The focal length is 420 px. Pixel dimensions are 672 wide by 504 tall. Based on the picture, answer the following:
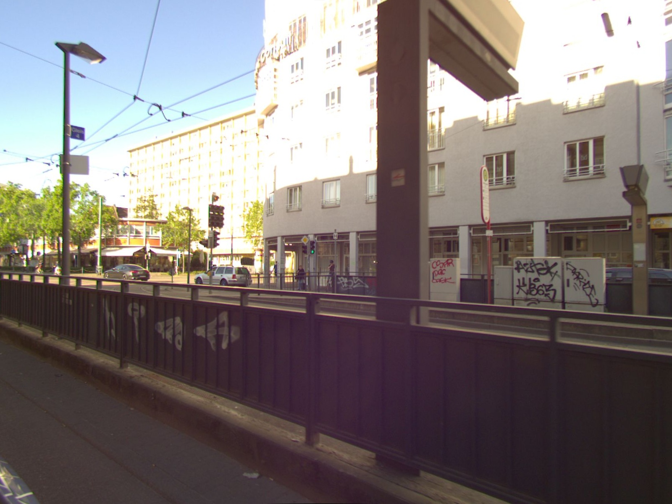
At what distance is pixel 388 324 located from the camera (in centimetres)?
1128

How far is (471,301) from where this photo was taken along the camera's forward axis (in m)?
12.5

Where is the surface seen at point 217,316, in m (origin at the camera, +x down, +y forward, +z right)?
(1.91, 12.61, -3.61)

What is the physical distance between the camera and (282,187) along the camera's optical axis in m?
28.3

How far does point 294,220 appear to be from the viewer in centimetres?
2726

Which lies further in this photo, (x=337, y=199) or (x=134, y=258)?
(x=134, y=258)

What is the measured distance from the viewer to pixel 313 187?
1035 inches

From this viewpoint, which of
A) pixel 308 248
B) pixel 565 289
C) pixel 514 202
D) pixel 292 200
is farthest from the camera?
pixel 292 200

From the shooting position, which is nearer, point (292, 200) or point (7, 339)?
point (7, 339)

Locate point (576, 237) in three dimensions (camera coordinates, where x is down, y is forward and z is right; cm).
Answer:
(-64, 1992, 1117)

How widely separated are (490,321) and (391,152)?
868 cm

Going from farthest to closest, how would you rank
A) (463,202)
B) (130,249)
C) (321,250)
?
(130,249)
(321,250)
(463,202)

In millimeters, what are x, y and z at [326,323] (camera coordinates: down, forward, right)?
(1879, 11385, -271)

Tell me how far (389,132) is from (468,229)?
18.5 meters

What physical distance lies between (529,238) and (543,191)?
380 cm

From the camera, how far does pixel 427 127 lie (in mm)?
2313

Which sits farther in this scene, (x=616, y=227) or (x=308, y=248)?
(x=308, y=248)

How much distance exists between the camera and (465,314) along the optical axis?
35.2ft

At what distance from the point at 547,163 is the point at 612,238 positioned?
4694mm

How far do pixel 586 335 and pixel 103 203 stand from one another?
67019 millimetres

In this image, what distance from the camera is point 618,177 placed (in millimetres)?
16370

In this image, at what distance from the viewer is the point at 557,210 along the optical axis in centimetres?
1763

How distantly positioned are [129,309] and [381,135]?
14269 millimetres
